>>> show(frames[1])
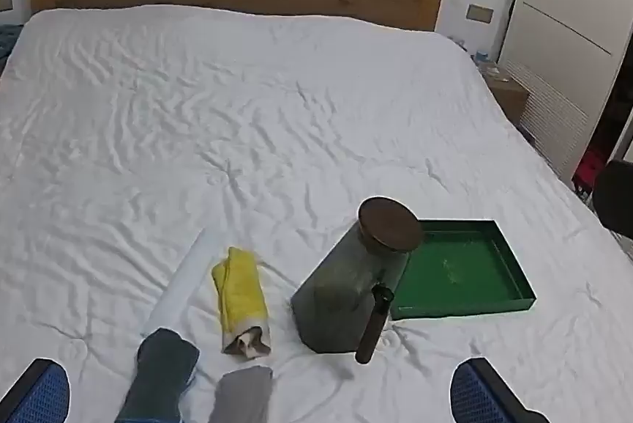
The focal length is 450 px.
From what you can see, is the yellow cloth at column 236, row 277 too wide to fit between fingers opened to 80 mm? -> No.
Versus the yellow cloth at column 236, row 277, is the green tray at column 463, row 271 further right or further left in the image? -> right
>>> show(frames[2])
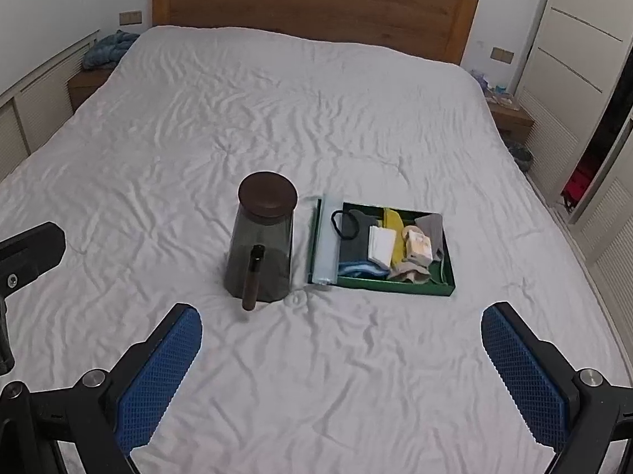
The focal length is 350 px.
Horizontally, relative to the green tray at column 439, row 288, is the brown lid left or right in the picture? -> left
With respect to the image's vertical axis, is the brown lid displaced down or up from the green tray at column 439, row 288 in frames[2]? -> up
